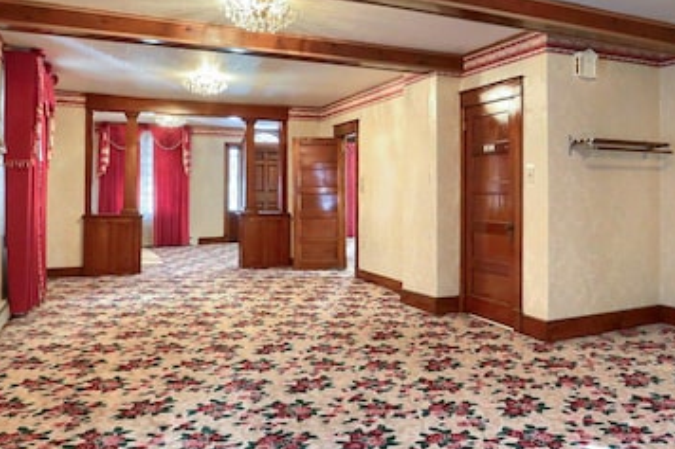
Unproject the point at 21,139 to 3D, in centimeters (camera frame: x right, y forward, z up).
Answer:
(-291, 607, 82)

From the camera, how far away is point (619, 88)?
16.7 feet

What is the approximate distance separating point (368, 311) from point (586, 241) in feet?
7.71

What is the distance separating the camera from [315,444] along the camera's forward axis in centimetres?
310

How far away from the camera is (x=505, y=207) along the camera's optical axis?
5470 mm

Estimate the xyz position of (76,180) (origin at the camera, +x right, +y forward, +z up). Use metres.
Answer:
(-3.54, 8.90, 0.63)

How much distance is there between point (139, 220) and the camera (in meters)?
8.98

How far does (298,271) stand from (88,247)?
2891 mm

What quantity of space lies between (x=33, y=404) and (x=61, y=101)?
20.1ft

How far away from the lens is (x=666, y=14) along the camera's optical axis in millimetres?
4275

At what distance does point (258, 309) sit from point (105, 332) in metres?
1.45

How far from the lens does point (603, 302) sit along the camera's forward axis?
201 inches

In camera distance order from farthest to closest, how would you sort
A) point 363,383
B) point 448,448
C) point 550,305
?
point 550,305, point 363,383, point 448,448

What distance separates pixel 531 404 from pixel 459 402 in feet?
1.40

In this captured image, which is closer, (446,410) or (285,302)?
(446,410)

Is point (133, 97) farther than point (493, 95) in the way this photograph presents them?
Yes

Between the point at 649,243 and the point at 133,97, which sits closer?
the point at 649,243

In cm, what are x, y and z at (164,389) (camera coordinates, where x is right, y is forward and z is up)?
(-106, 404, -103)

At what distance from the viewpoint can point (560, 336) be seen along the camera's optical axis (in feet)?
16.1

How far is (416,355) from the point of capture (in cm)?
459

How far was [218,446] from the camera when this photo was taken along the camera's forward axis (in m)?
3.15

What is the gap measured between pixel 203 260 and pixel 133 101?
2963 mm

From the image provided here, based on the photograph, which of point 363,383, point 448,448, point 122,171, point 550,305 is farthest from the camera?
point 122,171
